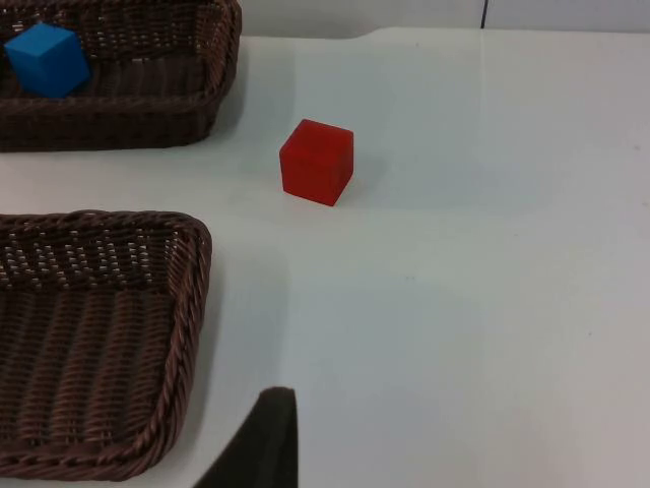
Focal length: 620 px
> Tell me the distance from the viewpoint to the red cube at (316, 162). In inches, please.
20.1
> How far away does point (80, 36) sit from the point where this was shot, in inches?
26.2
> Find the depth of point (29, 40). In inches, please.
23.7
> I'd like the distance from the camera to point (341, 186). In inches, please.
21.5
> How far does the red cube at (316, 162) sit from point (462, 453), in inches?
10.0
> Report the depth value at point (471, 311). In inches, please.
18.2
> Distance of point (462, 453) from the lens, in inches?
15.5
